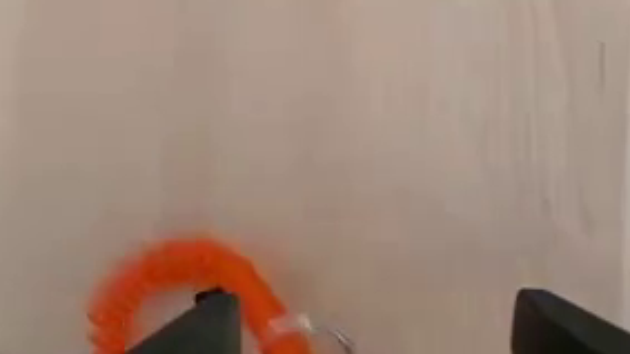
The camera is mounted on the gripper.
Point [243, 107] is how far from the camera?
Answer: 16.9 cm
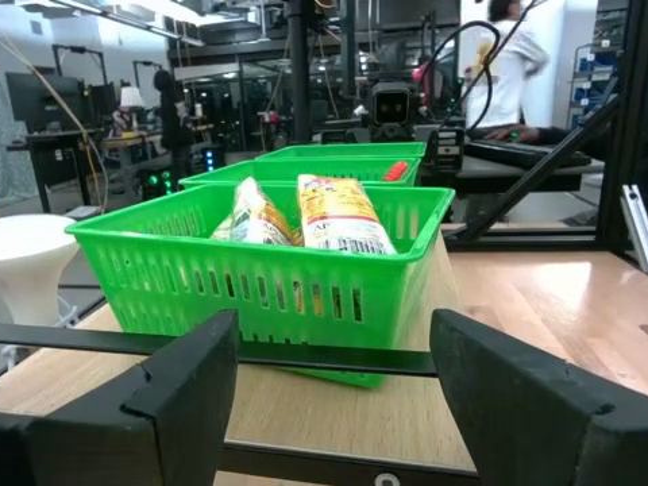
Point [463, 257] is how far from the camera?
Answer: 68.6 cm
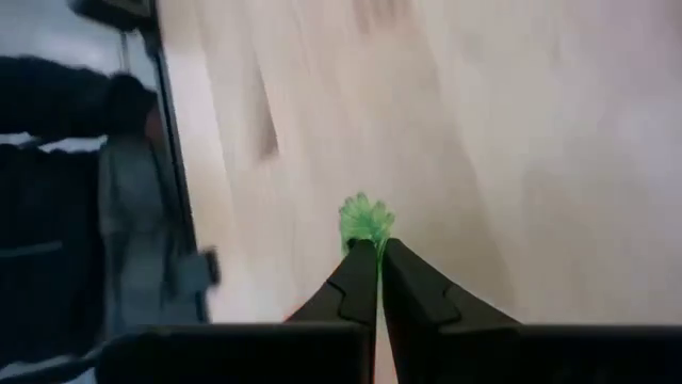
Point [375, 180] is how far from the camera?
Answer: 15.7 cm
